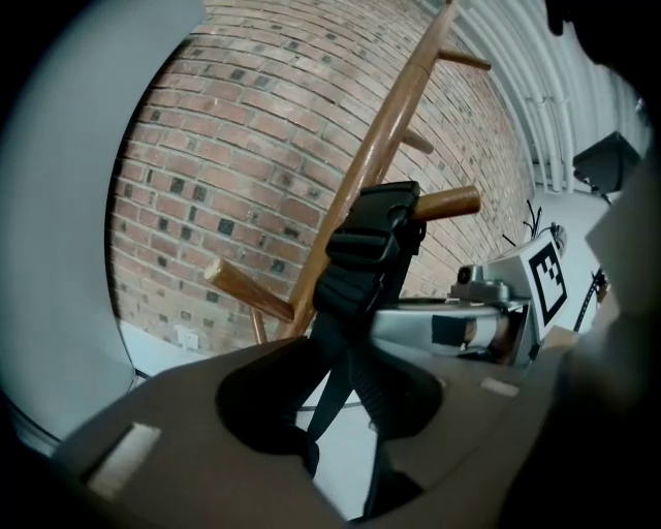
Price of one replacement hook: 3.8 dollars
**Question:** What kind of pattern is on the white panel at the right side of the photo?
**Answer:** It has a black and white square marker with a blocky pattern, like a printed tracking tag.

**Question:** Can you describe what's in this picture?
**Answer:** A fisheye view shows a black gripper at a wooden stand with several pegs, in front of a brick wall, with some equipment off to the right.

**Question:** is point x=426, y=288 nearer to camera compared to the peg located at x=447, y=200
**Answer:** no

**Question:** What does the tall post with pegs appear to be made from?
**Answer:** It looks like it is made of smooth brown wood.

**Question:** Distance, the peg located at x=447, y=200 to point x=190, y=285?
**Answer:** 61.1cm

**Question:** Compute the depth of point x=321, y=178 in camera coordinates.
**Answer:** 39.4cm

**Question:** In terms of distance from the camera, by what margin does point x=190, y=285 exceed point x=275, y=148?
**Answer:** 6.1cm

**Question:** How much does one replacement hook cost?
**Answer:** 3.8 dollars

